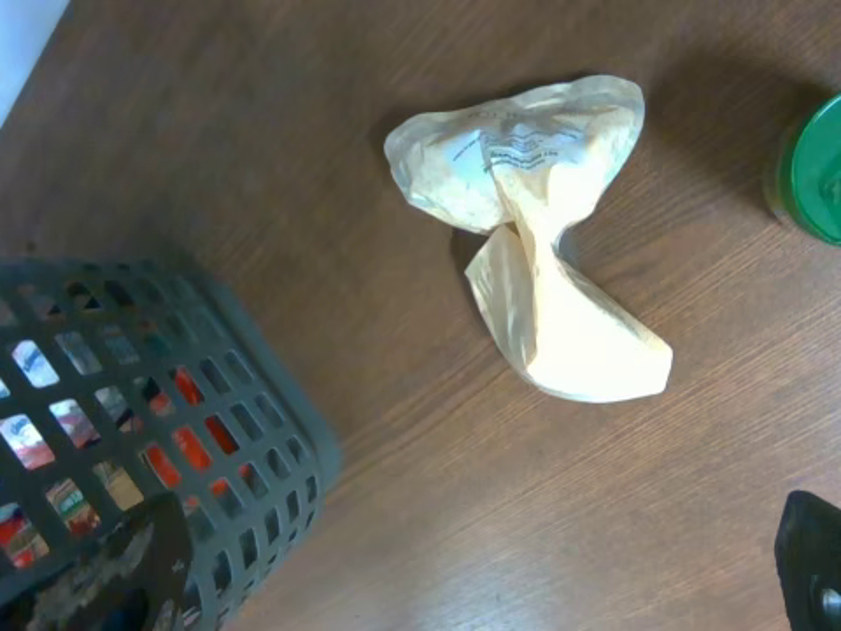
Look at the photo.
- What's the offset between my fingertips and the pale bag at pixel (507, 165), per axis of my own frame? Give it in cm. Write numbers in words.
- right one centimetre; up two centimetres; forward twenty centimetres
